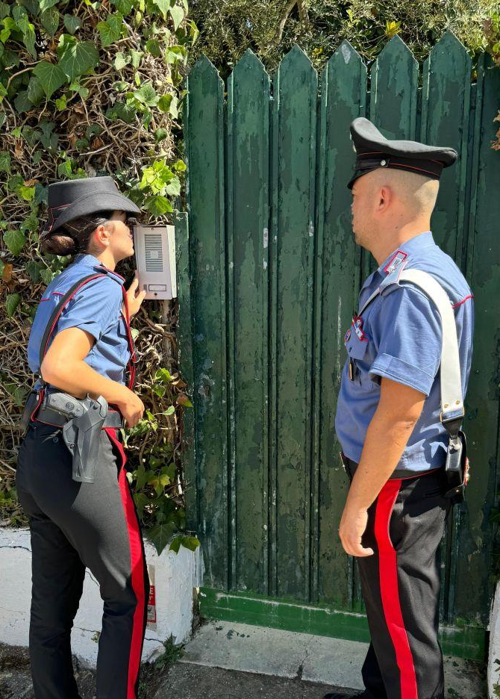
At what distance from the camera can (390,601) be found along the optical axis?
7.22 feet

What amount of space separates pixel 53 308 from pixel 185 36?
1.48 meters

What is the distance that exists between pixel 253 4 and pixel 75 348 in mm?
5916

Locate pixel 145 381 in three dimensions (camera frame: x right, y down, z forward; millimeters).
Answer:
(-464, 143, 3045)

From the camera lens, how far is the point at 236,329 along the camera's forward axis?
3.13 m

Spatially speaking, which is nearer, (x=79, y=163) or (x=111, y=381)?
(x=111, y=381)

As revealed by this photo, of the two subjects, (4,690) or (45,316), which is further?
(4,690)

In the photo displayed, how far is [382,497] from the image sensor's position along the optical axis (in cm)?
216

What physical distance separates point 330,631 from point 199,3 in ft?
20.8

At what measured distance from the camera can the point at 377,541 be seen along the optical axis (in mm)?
2186

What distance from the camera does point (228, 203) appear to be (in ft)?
9.97

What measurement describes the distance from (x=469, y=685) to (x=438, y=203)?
2.01 m

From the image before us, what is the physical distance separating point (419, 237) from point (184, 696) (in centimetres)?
214

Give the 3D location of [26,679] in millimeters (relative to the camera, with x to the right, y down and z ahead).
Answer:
(-1042, 1539, 3078)

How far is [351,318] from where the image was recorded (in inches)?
117

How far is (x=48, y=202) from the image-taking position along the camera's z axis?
2641mm

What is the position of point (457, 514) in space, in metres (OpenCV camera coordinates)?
(0.87, 0.69, 2.88)

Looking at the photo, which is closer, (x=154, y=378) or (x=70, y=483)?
(x=70, y=483)

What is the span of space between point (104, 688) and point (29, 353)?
4.08 feet

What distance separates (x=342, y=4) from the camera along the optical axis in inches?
287

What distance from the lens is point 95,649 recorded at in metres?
3.16
